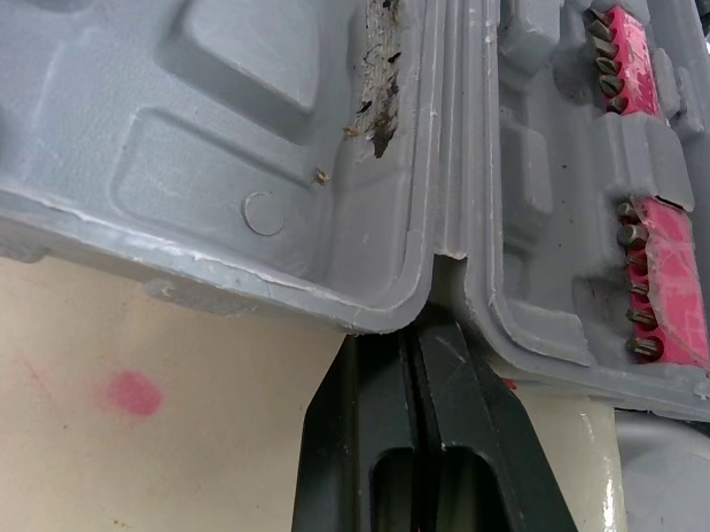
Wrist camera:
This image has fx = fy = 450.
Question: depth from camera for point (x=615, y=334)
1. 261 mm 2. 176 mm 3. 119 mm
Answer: 3

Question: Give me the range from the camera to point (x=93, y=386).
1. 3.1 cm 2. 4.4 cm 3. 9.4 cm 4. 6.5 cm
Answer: 3

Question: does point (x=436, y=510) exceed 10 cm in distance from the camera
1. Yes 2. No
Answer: 2

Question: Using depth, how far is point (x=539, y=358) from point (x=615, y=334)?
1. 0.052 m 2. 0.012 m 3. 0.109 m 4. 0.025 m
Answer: 1

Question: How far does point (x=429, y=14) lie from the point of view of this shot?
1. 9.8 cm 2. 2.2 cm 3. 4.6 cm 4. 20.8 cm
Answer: 1

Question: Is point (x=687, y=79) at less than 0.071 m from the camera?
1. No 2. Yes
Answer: 1

